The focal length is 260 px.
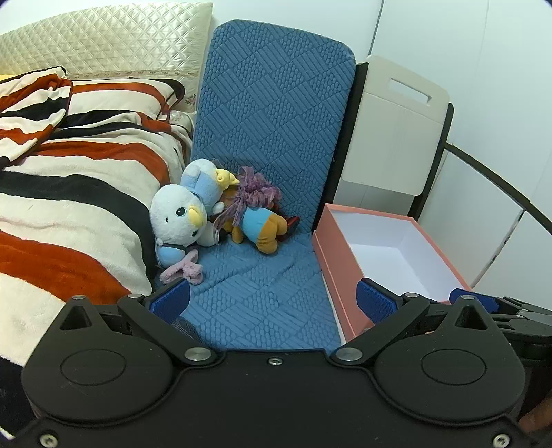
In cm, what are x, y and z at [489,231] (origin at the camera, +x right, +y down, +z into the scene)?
(59.1, 3.8, 53.5)

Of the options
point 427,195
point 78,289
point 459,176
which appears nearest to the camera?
point 78,289

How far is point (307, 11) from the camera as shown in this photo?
105.7 centimetres

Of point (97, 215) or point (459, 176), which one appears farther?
point (459, 176)

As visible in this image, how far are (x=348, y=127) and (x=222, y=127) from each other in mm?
337

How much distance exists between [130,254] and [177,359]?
0.374m

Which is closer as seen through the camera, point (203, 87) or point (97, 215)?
point (97, 215)

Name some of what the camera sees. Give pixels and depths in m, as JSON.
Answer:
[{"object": "quilted headboard", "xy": [103, 37], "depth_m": 0.679}, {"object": "orange-and-blue plush", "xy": [262, 227], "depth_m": 0.597}, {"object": "blue textured mat", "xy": [262, 286], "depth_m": 0.538}, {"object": "white-and-blue penguin", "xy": [179, 216], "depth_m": 0.471}, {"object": "empty pink box", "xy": [390, 255], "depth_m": 0.711}]

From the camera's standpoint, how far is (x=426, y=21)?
62.6 centimetres

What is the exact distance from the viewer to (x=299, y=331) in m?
0.462

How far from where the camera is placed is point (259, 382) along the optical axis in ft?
0.165

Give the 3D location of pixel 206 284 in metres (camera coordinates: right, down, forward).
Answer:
(-0.140, 0.136, 0.506)

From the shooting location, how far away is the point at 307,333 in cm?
46.0

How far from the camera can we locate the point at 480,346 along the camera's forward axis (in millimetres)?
50

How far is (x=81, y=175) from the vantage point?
375mm

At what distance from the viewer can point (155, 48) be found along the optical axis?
2.695 ft

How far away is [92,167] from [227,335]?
40.2cm

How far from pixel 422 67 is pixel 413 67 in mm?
47
